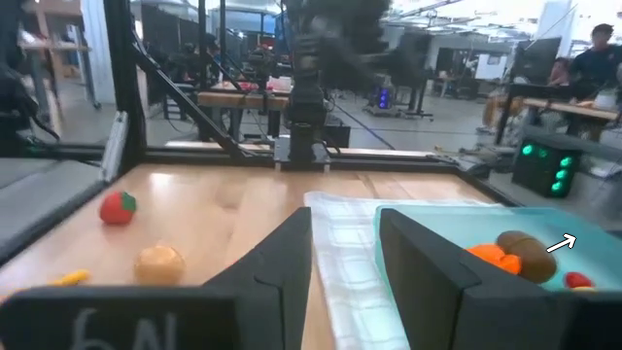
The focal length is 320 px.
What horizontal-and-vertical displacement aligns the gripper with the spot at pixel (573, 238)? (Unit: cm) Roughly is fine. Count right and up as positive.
+31, -16
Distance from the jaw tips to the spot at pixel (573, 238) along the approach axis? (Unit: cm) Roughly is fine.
24
